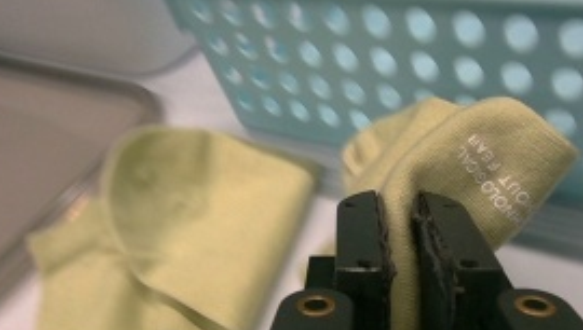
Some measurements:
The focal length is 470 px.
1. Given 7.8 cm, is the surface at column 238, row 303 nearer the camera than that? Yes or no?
no
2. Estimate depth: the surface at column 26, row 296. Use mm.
205
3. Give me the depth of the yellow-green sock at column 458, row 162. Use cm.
9.9
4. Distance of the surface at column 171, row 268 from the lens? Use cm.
18.2
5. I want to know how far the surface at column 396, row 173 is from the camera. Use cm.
10.3
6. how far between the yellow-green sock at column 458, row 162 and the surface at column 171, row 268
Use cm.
12.2
